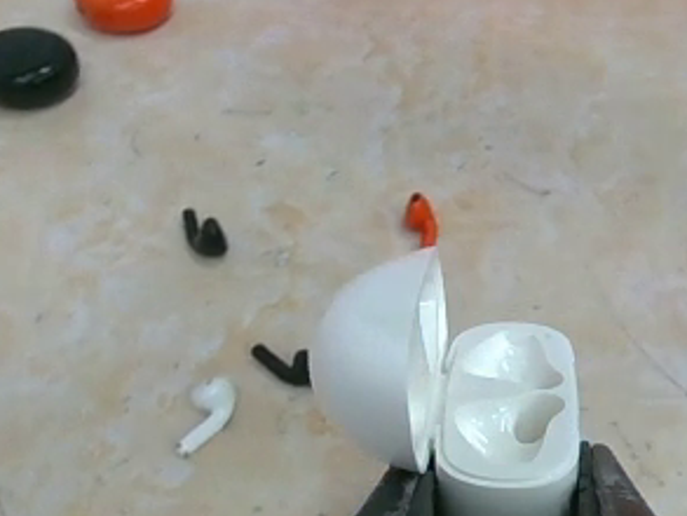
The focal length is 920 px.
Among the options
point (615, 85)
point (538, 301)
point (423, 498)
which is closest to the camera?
point (423, 498)

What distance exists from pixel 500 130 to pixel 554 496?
364 mm

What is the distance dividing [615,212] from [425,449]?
32.3 centimetres

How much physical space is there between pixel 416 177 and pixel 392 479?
1.066 ft

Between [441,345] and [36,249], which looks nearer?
[441,345]

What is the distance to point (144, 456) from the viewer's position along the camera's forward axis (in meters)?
0.34

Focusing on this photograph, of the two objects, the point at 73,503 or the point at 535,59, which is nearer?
the point at 73,503

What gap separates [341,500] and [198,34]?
296 mm

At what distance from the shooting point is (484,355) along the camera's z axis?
0.450 feet

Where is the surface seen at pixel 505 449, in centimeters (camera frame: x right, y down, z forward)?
(2.2, 2.6, 12.0)

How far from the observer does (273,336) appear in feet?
1.23

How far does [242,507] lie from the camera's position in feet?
1.05

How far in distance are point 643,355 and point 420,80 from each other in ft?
0.67

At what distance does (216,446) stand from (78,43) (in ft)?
0.87

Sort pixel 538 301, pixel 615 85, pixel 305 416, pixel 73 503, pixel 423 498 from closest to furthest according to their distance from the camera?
pixel 423 498, pixel 73 503, pixel 305 416, pixel 538 301, pixel 615 85

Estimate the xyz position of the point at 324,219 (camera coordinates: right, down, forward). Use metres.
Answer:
(-0.007, -0.017, 0.420)

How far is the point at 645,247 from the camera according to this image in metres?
0.40

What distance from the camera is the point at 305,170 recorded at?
444 mm

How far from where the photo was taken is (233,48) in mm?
513

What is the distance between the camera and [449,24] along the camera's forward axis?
0.53m

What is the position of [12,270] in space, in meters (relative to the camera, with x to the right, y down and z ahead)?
(-0.132, 0.007, 0.402)

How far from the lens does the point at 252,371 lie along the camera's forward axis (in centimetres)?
36.1
